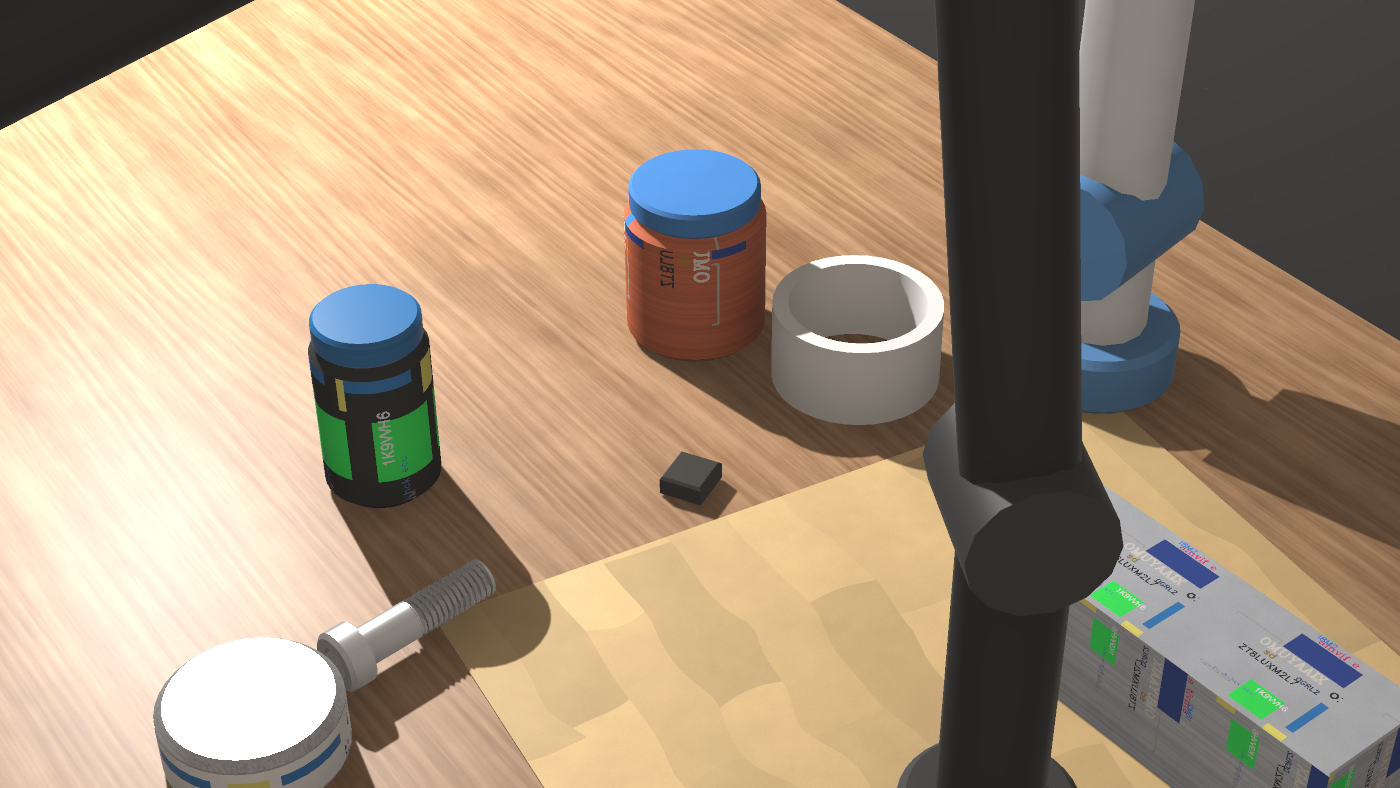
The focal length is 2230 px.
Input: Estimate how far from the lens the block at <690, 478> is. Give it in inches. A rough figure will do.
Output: 45 inches
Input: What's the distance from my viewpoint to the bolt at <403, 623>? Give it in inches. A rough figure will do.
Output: 41 inches
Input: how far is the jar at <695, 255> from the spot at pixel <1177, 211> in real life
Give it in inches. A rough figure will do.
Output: 10 inches
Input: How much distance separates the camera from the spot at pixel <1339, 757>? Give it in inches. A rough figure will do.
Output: 36 inches
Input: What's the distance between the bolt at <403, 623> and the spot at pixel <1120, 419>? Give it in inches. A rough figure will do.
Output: 16 inches
